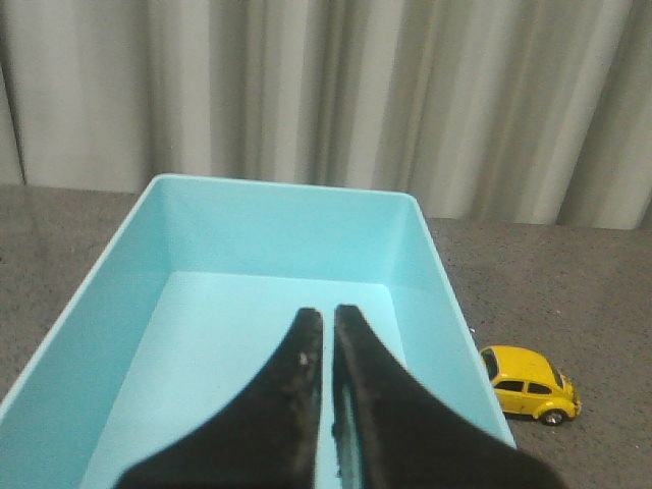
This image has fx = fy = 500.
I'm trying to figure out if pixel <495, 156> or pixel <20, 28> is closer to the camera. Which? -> pixel <20, 28>
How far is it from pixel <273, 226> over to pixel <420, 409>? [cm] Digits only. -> 41.4
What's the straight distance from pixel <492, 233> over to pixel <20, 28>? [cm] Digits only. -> 60.5
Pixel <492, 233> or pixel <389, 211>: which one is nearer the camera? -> pixel <389, 211>
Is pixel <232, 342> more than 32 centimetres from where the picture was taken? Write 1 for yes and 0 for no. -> 1
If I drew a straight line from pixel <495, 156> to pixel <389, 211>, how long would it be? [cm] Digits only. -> 25.4
